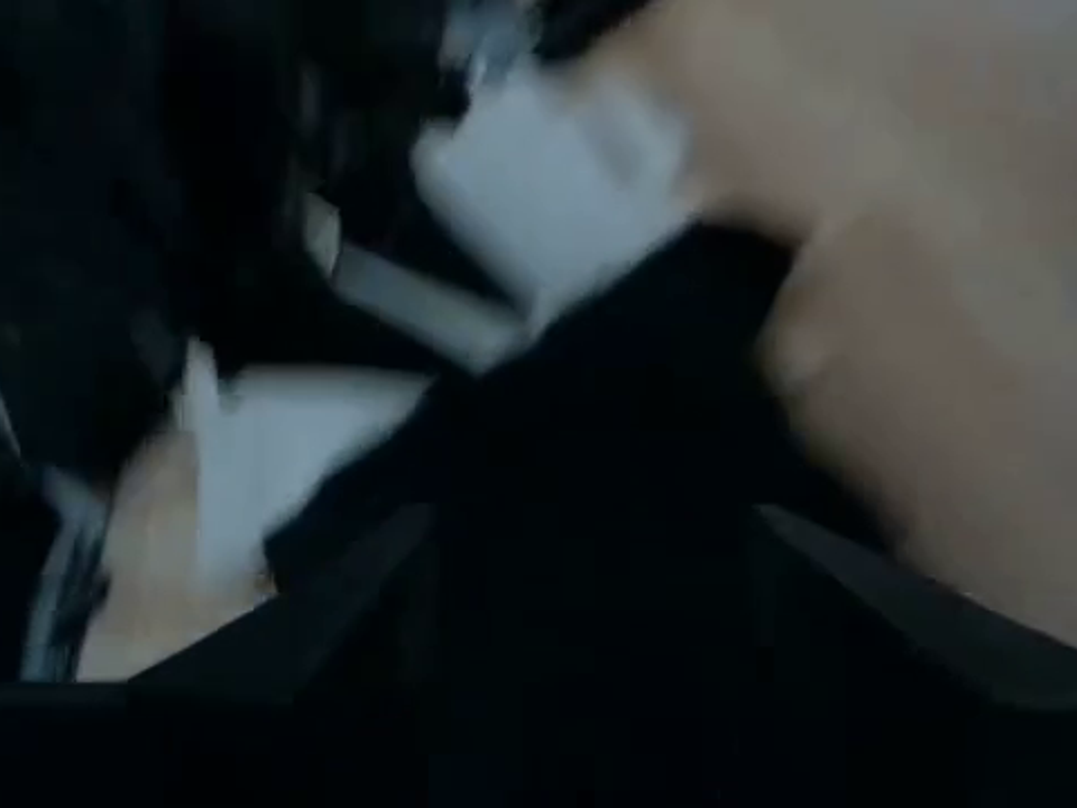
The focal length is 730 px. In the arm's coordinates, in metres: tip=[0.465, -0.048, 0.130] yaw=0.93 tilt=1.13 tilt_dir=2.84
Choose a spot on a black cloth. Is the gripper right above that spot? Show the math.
Black cloth: at (613, 452)
Going straight down, the gripper lands at: (853, 726)
Error right in the picture: about -0.061 m
Error up in the picture: about 0.110 m
Picture right, in the arm's axes = (cos(yaw), sin(yaw)) = (cos(0.93), sin(0.93)) = (0.598, 0.802)
Picture up, in the arm's axes = (-sin(yaw), cos(yaw)) = (-0.802, 0.598)
Move = error right * picture right + error up * picture up = -0.061 * (0.598, 0.802) + 0.110 * (-0.802, 0.598) = (-0.125, 0.017) m
Goal = tip + move = (0.465, -0.048) + (-0.125, 0.017) = (0.340, -0.031) m
Distance to move = sqrt((-0.125)^2 + 0.017^2) = 0.126 m
Lined up (within 0.02 m)? 0.126 >= 0.02, so no
